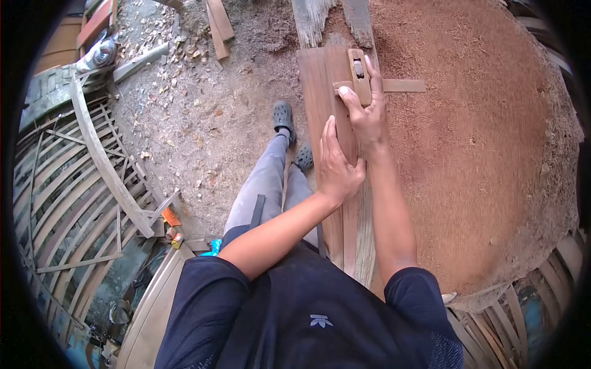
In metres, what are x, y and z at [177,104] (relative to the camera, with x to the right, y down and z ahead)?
(-0.951, -0.614, 1.125)

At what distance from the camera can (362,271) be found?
27.33 inches

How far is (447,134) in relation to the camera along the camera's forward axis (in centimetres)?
42.9

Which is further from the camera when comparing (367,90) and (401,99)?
(401,99)

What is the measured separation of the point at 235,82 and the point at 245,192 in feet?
2.69

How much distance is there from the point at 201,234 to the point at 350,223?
1829 millimetres

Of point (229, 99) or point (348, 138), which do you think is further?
point (229, 99)

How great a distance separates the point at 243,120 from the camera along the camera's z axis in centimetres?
117.5

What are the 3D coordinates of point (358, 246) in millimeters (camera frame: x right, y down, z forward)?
(199, 219, 631)

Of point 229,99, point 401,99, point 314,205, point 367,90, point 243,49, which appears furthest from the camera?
point 229,99

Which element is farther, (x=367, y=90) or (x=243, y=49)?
(x=243, y=49)

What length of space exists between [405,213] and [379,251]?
0.10m

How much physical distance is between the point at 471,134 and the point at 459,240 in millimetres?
422

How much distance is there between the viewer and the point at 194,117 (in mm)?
1167

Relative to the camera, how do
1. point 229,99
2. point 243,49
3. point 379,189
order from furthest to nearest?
1. point 229,99
2. point 243,49
3. point 379,189

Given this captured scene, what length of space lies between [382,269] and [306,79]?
0.44 meters

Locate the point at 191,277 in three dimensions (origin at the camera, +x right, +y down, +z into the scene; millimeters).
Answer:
(-153, 129, 208)

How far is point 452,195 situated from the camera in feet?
1.65

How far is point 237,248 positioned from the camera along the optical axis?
27.8 centimetres

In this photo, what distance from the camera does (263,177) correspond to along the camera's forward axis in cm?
69.5

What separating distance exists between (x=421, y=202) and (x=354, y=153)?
398 mm

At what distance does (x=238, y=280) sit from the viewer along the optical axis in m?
0.25

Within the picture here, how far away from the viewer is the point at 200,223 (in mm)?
1685
